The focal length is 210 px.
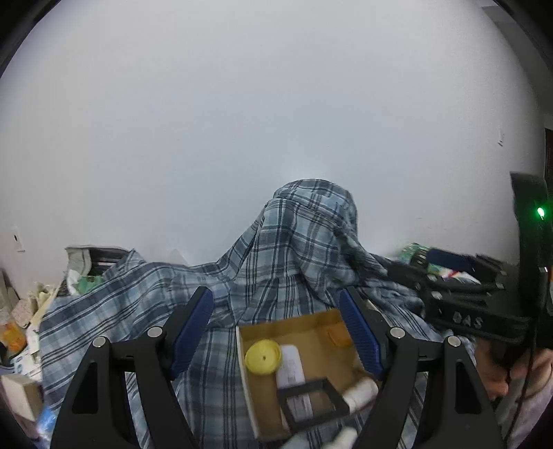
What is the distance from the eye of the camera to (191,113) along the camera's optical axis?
33.8 centimetres

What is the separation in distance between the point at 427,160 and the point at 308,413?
676mm

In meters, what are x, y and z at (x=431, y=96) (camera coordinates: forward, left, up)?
(0.400, -0.459, 0.402)

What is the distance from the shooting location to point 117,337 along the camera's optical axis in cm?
23.1

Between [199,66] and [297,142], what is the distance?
260 mm

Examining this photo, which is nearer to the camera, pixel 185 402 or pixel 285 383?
pixel 185 402

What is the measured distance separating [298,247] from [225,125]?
26.8 centimetres

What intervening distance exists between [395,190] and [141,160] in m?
0.618

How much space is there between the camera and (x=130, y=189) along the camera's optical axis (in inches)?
14.35

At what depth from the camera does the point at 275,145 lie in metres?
0.402

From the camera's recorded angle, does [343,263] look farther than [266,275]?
Yes

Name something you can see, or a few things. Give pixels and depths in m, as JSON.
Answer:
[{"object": "yellow round lid", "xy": [263, 356], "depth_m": 0.279}, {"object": "orange lid", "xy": [337, 336], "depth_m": 0.315}, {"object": "open cardboard box", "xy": [320, 323], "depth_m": 0.343}, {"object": "blue plaid shirt", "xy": [297, 249], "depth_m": 0.324}]

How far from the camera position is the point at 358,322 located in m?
0.073

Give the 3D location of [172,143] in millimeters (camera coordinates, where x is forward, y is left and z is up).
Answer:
(355, 202, 175)

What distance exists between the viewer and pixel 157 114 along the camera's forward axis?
0.321 metres

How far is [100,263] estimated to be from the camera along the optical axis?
34.3 cm

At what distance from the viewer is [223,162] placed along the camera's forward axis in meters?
0.394

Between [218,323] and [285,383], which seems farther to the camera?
[218,323]
